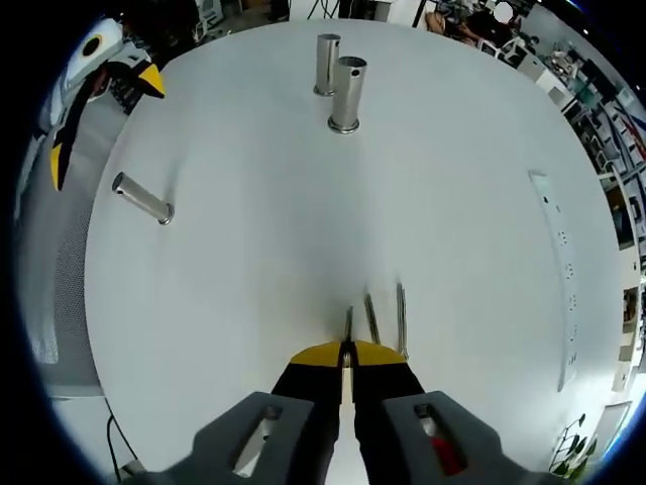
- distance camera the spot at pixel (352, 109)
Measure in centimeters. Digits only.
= 13.8
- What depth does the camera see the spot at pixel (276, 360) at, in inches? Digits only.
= 4.6
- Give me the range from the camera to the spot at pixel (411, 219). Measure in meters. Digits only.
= 0.142
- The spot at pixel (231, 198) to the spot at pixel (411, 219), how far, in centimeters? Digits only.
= 13.0
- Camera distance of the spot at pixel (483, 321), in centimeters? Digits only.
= 12.6
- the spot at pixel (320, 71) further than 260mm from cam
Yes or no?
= no
